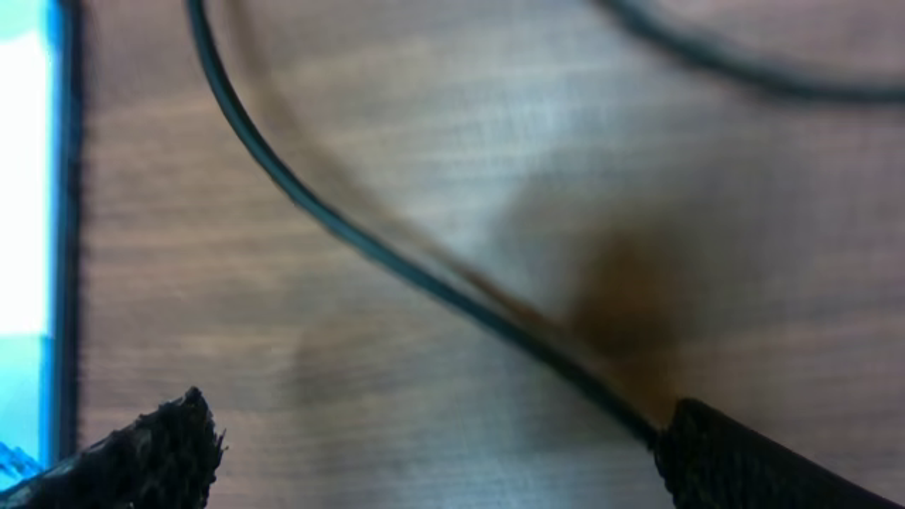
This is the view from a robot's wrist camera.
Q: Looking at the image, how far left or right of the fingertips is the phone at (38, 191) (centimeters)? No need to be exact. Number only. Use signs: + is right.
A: -12
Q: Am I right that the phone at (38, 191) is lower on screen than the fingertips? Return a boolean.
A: false
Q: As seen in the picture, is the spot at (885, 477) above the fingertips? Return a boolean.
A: false
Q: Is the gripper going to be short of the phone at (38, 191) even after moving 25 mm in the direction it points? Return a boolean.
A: true
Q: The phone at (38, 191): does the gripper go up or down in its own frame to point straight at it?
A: up
